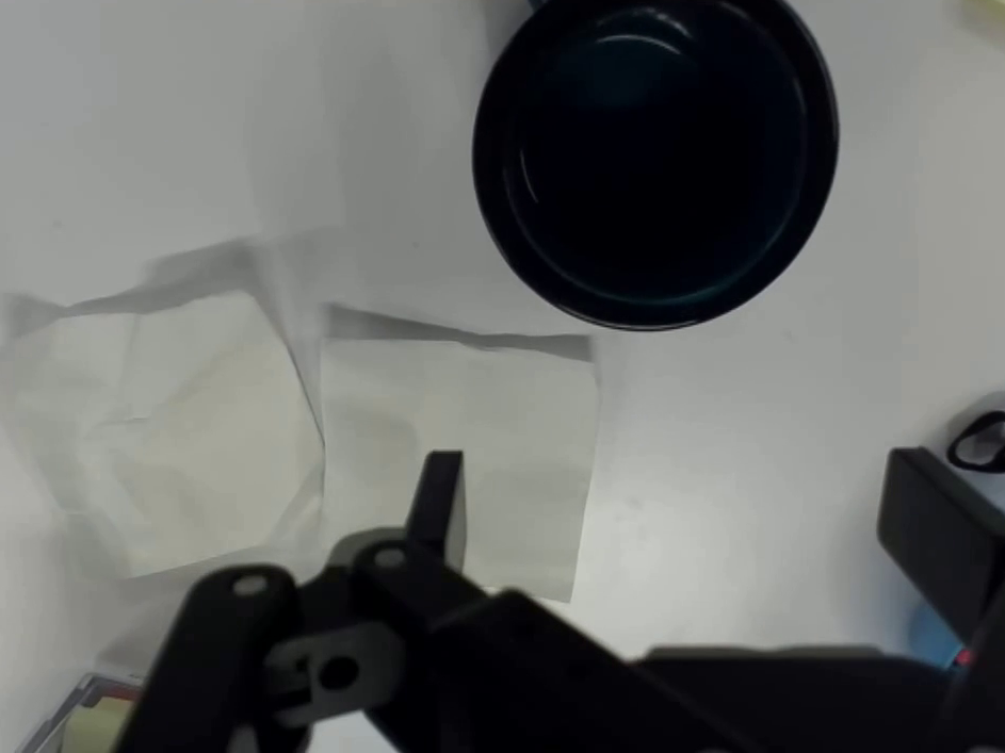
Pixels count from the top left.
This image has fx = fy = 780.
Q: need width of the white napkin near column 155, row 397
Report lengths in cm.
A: about 12.6 centimeters
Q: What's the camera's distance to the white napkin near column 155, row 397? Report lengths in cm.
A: about 34.0 centimeters
